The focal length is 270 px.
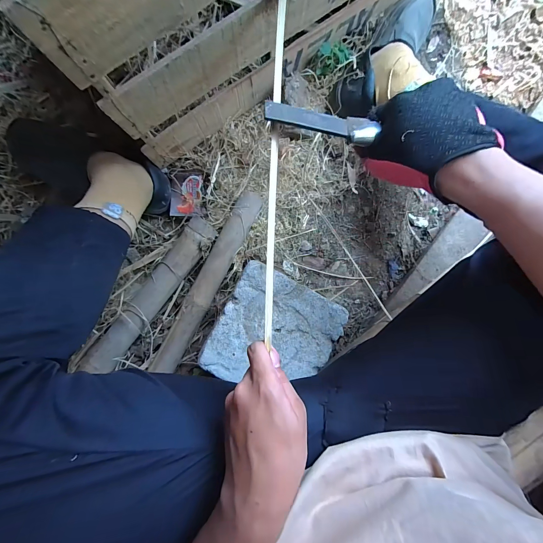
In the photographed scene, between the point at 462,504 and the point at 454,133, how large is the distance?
0.999 ft

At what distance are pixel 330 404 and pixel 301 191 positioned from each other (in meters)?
0.375

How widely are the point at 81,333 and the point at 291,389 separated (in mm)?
251

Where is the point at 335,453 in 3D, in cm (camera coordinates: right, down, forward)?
(6.5, 18.4, 27.1)

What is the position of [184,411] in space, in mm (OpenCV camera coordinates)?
(-88, 141, 270)

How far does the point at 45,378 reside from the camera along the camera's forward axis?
23.7cm

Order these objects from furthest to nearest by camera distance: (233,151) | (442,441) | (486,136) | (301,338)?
(233,151), (301,338), (442,441), (486,136)

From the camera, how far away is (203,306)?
19.86 inches

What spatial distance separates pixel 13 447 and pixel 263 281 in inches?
12.67

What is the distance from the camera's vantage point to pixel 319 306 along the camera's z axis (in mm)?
451

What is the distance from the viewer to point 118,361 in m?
0.512

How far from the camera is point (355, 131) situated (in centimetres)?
28.4

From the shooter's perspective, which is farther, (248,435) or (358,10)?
(358,10)

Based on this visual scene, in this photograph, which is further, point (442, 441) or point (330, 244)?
point (330, 244)

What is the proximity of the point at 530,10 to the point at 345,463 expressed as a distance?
2.904 feet

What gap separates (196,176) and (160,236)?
138mm

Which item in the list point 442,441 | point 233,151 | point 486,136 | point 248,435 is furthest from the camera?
point 233,151

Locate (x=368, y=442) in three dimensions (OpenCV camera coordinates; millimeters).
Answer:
(100, 175, 276)

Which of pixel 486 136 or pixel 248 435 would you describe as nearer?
pixel 248 435

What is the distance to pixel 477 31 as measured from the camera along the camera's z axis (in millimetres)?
553

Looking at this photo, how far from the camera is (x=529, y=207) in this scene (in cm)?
22.2

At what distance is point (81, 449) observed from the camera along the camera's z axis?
21.1cm

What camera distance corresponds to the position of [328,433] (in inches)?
11.77
